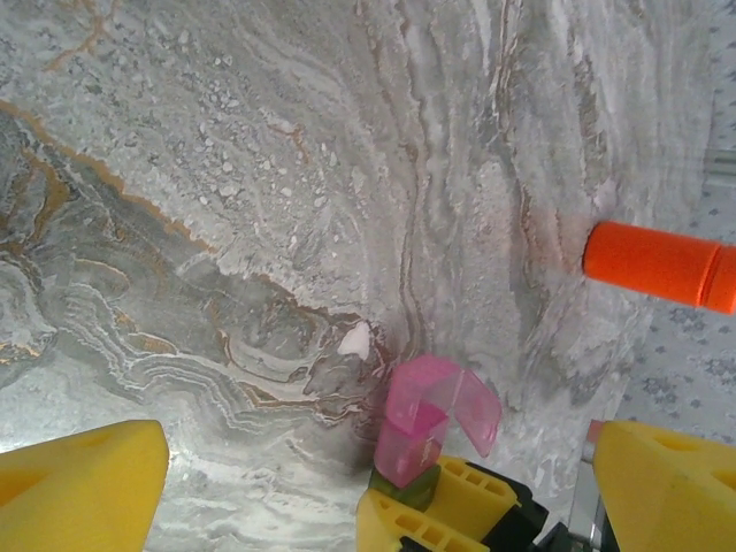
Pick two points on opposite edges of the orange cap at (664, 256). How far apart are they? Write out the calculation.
Physical size ≈ 5.0 cm
Edges: (656, 295), (670, 234)
Size in pixels = √((670 - 656)² + (295 - 234)²) = 63 px
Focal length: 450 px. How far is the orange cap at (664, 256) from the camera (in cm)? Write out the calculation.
Distance = focal length × physical size / size in pixels = 450 × 5.0 / 63 = 35.7 cm
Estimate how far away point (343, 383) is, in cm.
21.6
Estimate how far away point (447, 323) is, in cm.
26.6
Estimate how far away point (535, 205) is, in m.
0.303
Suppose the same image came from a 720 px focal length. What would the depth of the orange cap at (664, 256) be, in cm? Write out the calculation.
Distance = focal length × physical size / size in pixels = 720 × 5.0 / 63 = 57.1 cm
